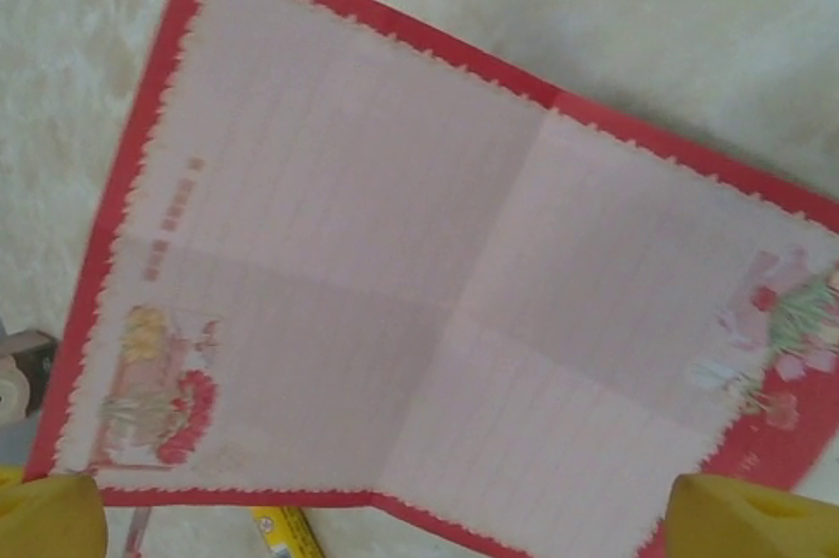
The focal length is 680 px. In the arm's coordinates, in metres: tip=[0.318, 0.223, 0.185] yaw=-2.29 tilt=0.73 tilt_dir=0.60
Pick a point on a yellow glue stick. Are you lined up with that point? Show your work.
Yellow glue stick: pixel (283, 527)
Spot straight below the gripper: (724, 252)
Gap right in the picture: about -0.206 m
Gap up in the picture: about -0.199 m
Picture right, in the arm's axes = (cos(yaw), sin(yaw)) = (cos(-2.29), sin(-2.29)) = (-0.659, -0.752)
Picture up, in the arm's axes = (-sin(yaw), cos(yaw)) = (0.752, -0.659)
Move = gap right * picture right + gap up * picture up = -0.206 * (-0.659, -0.752) + (-0.199) * (0.752, -0.659) = (-0.014, 0.286) m
Target = tip + move = (0.318, 0.223) + (-0.014, 0.286) = (0.304, 0.509) m
Distance to move = sqrt((-0.014)^2 + 0.286^2) = 0.286 m
Lined up (within 0.02 m)? 0.286 >= 0.02, so no
